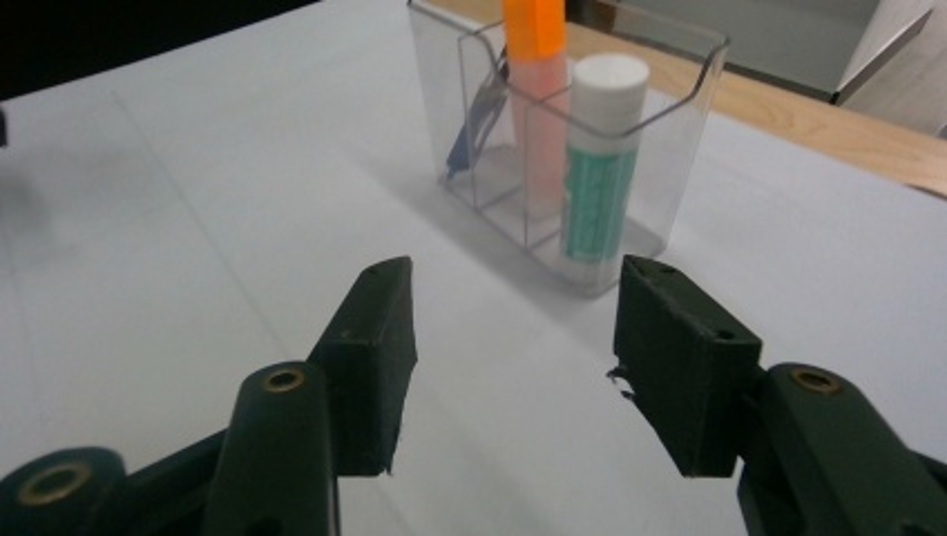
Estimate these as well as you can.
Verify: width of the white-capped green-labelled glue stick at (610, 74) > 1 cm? Yes.
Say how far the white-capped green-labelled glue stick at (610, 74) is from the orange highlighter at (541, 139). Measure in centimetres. 3.4 cm.
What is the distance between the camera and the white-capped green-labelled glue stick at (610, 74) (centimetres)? 16.5 cm.
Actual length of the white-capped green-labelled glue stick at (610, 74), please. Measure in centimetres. 9.5 cm.
